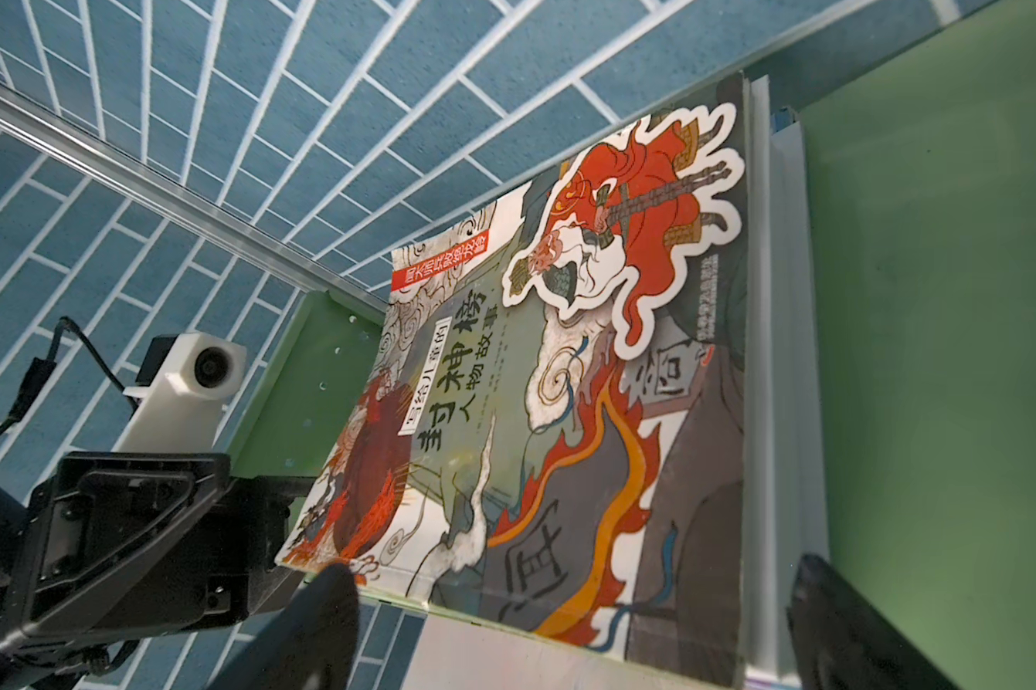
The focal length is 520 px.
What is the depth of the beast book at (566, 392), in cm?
17.5
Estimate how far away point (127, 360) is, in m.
0.597
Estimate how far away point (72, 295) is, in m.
0.573
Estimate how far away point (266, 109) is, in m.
0.418
